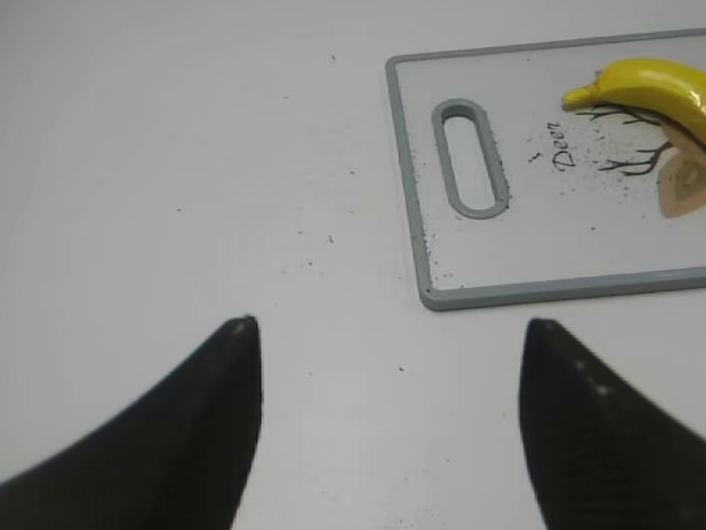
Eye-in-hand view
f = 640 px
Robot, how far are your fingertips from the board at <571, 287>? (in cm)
28.0 cm.
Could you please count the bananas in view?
One
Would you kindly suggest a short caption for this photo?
Banana on a deer-themed cutting board
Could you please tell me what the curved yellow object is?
A banana
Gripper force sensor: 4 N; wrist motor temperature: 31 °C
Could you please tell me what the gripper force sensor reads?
4 N
